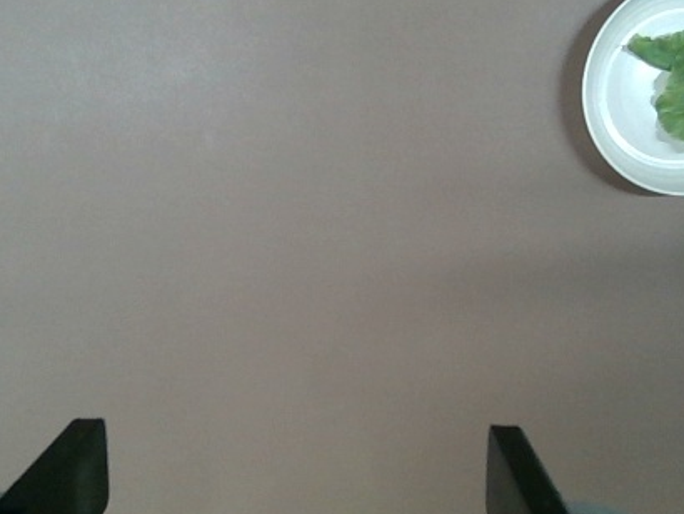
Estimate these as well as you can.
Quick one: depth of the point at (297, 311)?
25.3 inches or so.
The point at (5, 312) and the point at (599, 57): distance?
Roughly 24.4 inches.
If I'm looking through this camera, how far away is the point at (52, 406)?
Depth: 26.4 inches.
